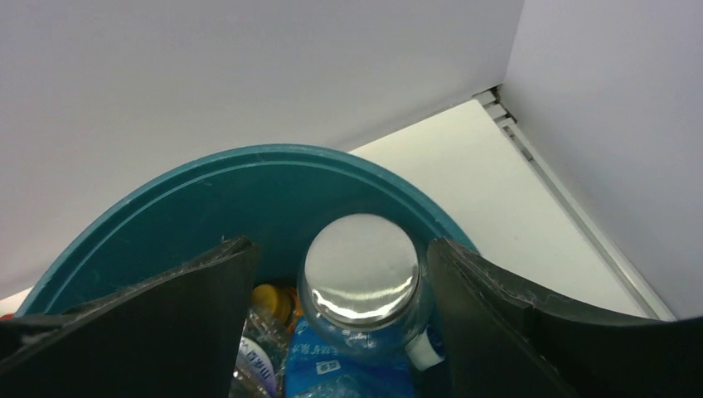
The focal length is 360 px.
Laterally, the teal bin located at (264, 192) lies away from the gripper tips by 4.8 centimeters left.
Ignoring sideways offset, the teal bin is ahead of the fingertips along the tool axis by 6.1 centimeters.
